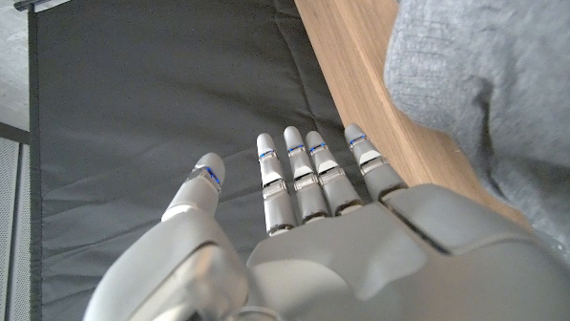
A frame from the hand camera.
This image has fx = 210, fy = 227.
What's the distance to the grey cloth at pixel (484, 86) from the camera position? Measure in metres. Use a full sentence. From where the picture was taken, the grey cloth at pixel (484, 86) is about 0.100 metres away.
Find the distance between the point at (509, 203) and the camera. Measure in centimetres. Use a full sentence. The camera sees the point at (509, 203) at a depth of 12.2 centimetres.
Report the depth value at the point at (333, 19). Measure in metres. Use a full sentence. From where the picture was taken, the point at (333, 19) is about 0.349 metres away.
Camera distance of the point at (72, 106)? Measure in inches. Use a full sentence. Measured from the camera, the point at (72, 106) is 23.2 inches away.
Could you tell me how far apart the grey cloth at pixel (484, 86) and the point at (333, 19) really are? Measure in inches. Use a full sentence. Measured in 3D, the distance from the grey cloth at pixel (484, 86) to the point at (333, 19) is 12.0 inches.
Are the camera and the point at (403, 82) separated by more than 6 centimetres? yes
